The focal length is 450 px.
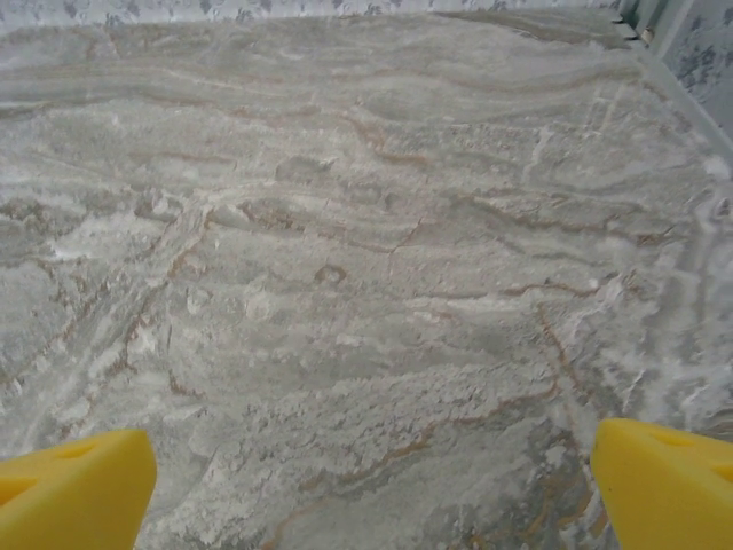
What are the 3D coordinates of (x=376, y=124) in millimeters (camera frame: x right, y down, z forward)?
(5, -96, 284)

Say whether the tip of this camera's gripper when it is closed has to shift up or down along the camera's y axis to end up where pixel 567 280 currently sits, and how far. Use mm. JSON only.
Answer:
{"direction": "up", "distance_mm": 33}

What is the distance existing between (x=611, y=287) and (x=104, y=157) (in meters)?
0.288

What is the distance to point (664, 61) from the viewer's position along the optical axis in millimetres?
407

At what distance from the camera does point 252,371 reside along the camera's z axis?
0.186 meters

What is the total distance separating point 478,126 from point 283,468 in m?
0.226

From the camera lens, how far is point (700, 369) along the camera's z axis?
0.185 meters

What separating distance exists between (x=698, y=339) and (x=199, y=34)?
1.272 ft

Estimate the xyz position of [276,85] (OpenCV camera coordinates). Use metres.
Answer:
(-0.063, -0.132, 0.309)

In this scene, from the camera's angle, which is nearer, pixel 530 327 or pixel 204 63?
pixel 530 327

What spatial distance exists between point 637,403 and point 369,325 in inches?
4.44

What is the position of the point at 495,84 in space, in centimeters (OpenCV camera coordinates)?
(8.8, -13.3, 30.9)

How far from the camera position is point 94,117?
11.39 inches

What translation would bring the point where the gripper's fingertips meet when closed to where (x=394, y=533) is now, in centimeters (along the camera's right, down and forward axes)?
(0.8, 5.2, 5.8)

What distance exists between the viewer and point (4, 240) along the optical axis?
0.749ft

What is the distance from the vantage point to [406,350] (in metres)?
0.191

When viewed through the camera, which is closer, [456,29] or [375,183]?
[375,183]

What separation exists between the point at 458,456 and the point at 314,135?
201 mm

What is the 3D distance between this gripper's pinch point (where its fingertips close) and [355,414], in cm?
8.4

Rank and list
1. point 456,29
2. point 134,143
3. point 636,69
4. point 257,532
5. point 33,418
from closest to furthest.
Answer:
point 257,532 → point 33,418 → point 134,143 → point 636,69 → point 456,29

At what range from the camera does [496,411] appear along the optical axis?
0.574 ft

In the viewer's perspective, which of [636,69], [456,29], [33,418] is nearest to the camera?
[33,418]

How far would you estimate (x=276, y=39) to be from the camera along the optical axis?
1.141ft

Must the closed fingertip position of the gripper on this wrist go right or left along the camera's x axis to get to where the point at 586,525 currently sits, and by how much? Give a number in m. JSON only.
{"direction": "right", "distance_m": 0.074}

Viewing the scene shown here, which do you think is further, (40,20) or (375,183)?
(40,20)

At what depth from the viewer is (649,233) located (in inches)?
9.03

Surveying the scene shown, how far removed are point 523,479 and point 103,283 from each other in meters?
0.202
